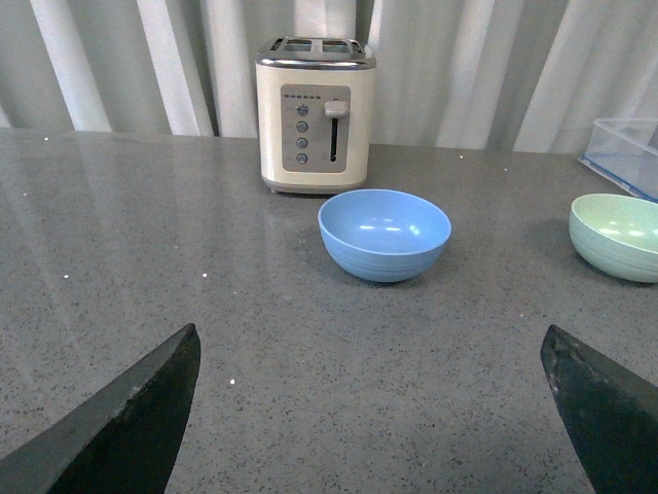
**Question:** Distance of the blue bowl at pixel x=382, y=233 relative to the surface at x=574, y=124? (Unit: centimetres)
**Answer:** approximately 53.8 centimetres

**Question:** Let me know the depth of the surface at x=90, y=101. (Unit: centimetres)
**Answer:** approximately 77.5 centimetres

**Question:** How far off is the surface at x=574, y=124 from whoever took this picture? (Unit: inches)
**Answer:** approximately 30.4 inches

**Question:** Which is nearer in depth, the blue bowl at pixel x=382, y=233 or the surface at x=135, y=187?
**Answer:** the blue bowl at pixel x=382, y=233

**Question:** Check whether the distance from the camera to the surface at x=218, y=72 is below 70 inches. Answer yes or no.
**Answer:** yes

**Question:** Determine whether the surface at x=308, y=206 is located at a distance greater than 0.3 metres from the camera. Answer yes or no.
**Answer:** yes

